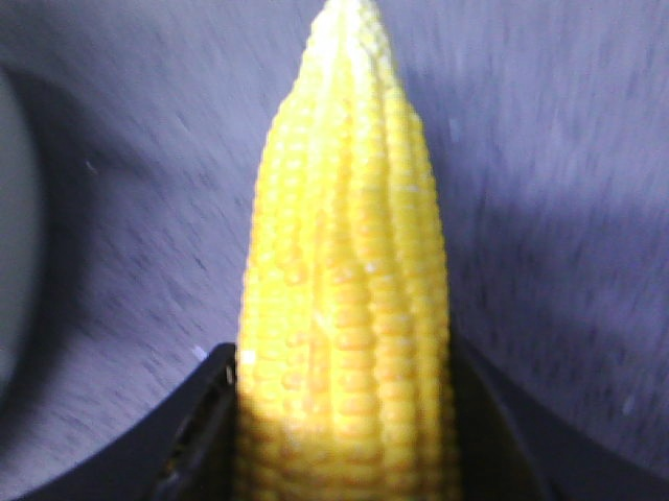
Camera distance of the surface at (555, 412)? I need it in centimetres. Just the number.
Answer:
16.5
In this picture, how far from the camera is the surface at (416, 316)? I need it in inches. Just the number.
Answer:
3.7
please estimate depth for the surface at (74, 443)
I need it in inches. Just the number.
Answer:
7.8
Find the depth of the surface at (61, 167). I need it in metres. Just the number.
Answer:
0.231
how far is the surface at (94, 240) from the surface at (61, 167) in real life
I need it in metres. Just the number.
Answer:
0.040
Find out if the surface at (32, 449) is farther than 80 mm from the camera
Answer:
yes
